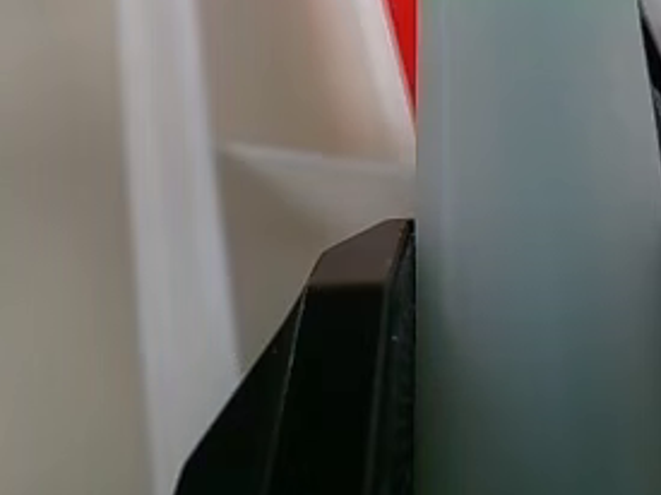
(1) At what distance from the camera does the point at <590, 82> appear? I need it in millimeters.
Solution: 92
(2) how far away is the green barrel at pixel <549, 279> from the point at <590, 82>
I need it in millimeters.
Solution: 22
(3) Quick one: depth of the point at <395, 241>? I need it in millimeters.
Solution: 85
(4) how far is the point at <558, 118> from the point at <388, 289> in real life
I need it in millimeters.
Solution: 29
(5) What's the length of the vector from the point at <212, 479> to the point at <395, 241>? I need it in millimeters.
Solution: 28
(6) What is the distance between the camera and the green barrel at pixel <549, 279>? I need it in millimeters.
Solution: 83
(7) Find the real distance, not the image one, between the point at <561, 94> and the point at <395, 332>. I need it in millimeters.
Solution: 34
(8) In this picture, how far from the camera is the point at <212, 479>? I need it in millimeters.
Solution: 66
